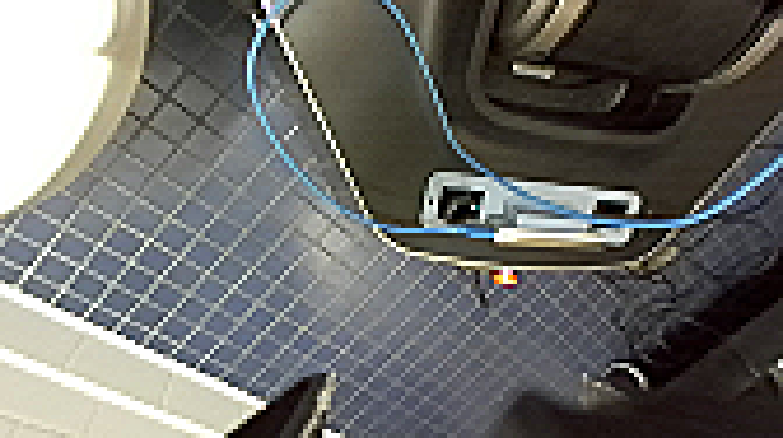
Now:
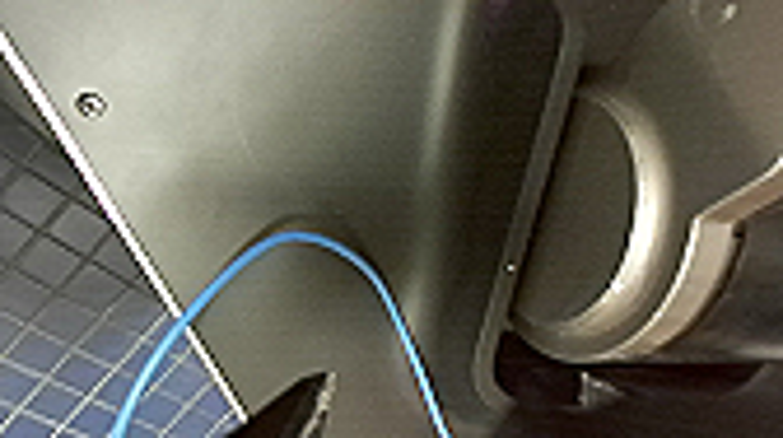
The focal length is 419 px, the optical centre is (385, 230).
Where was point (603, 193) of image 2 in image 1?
out of view
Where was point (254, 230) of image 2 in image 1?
out of view
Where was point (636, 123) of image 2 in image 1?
out of view
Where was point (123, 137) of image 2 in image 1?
out of view
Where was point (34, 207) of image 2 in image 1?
hidden
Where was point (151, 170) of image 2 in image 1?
out of view
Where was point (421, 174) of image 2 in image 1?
out of view
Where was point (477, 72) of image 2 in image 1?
out of view
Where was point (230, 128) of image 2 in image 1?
out of view
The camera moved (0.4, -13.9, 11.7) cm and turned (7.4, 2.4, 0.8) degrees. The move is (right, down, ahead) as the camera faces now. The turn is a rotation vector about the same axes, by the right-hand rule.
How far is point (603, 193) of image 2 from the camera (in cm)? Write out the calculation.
In image 1: out of view, so can't triangulate
Depth by eye ≈ 15.4 cm
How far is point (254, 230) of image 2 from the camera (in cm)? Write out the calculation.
In image 1: out of view, so can't triangulate
Depth by eye ≈ 18.7 cm
